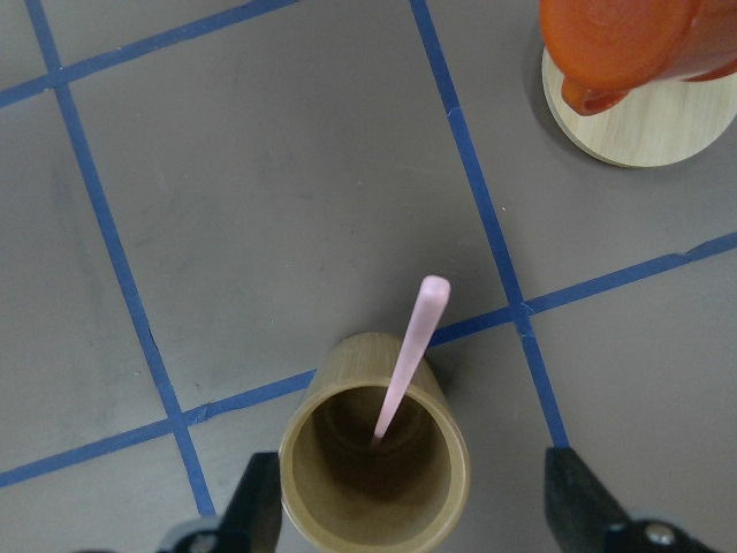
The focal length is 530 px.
Query: Do you need to move left to be aligned with the round wooden stand @ (640, 126)?
[A] Yes [B] No
Result: [B] No
Query: If I want the jaws centered on the round wooden stand @ (640, 126) vertically in the wrist view, how far up or down do I go?
[A] 135 millimetres down [B] 135 millimetres up
Result: [B] 135 millimetres up
Query: by how far is the chopstick @ (408, 358) above or below the gripper axis in the wrist cam image
[A] 29 millimetres down [B] 29 millimetres up
Result: [B] 29 millimetres up
Query: Measured only along the gripper's pointing direction, how far away from the fingertips is the round wooden stand @ (640, 126)?
[A] 745 millimetres [B] 366 millimetres [C] 180 millimetres [D] 88 millimetres
Result: [C] 180 millimetres
